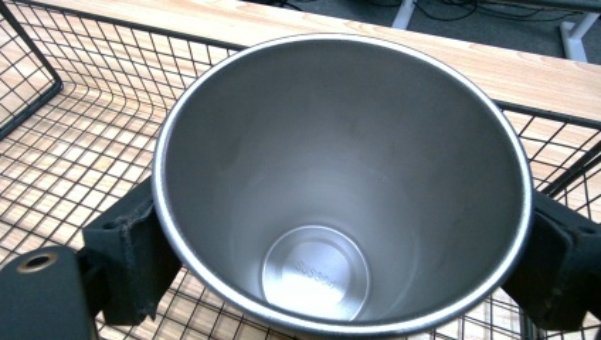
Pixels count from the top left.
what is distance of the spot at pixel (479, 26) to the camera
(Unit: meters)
1.449 meters
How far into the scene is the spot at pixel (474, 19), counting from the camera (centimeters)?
148.1 centimeters
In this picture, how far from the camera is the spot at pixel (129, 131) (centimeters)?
23.0 centimeters
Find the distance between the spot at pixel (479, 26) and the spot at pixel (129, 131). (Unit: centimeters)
170.0 centimeters
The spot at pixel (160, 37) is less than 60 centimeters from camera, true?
Yep
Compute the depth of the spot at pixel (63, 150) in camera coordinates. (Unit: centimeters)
22.0 centimeters
